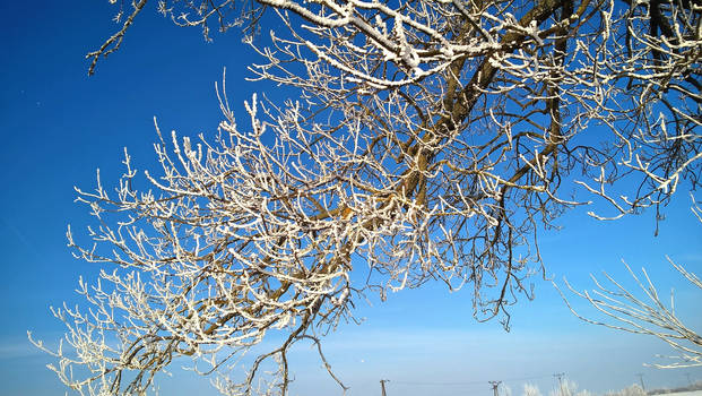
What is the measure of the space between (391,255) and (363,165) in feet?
3.28

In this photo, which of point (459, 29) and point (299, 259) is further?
point (459, 29)

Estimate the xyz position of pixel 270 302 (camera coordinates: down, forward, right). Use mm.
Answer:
(611, 2520, -469)

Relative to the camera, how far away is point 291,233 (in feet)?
8.61

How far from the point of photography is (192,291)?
10.0 feet

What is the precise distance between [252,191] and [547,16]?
3.12 meters

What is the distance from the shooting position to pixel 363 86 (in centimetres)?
273

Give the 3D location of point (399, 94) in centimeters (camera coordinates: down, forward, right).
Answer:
(-111, 461, 52)

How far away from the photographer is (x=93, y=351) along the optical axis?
4.48 metres

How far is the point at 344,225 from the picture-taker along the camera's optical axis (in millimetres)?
3279

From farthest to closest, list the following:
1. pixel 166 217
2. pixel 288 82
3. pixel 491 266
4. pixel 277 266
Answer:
pixel 491 266 → pixel 288 82 → pixel 166 217 → pixel 277 266

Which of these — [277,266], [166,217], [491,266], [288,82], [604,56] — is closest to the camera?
[604,56]

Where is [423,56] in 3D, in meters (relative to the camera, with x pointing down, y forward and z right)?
(-0.72, 2.20, 0.37)

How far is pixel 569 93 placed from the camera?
2.80 meters

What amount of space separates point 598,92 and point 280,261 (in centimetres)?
235

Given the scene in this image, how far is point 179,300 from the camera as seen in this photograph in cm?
408

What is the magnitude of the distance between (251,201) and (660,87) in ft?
9.25

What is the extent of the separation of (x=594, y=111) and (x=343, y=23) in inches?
90.7

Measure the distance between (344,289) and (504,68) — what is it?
6.18ft

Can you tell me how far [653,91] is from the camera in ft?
11.0

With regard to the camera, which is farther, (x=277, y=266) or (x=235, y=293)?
(x=235, y=293)

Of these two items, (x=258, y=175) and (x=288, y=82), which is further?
(x=288, y=82)

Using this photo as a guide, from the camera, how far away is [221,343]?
2643mm
